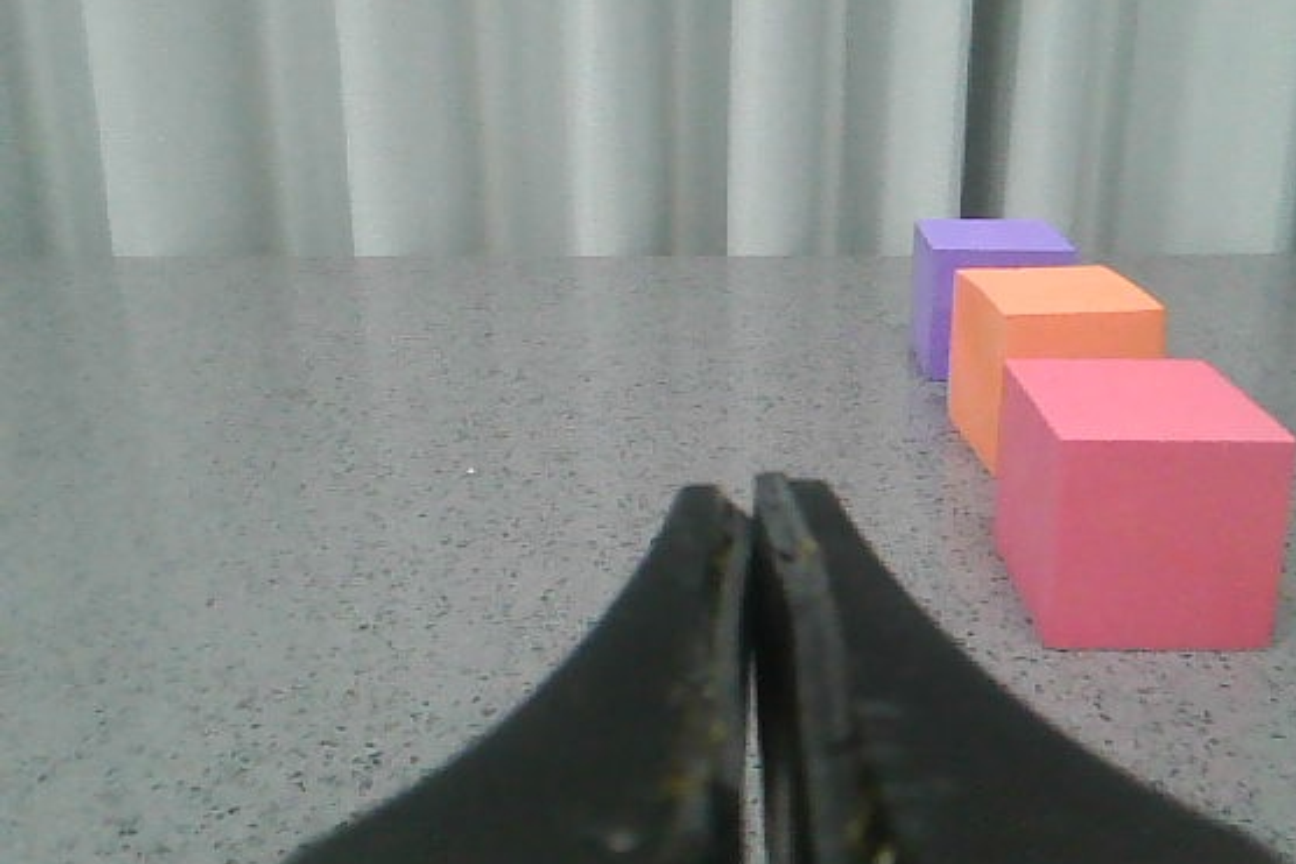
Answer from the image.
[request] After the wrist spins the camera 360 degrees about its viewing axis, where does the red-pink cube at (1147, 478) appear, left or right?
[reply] right
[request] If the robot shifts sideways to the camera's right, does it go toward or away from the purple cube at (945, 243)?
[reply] toward
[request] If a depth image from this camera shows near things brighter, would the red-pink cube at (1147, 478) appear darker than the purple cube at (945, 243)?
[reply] no
